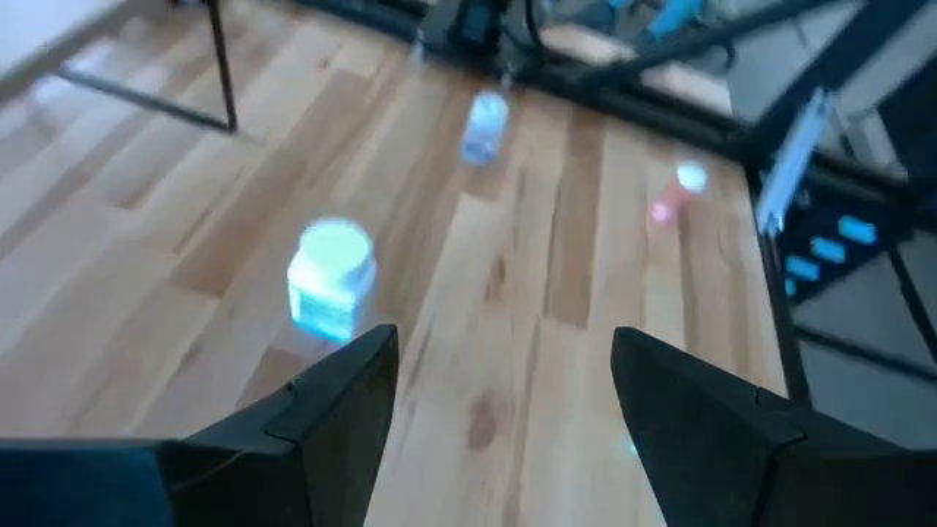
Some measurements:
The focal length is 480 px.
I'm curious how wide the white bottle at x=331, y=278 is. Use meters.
about 0.050 meters
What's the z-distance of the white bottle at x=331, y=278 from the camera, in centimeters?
about 26.7 centimeters
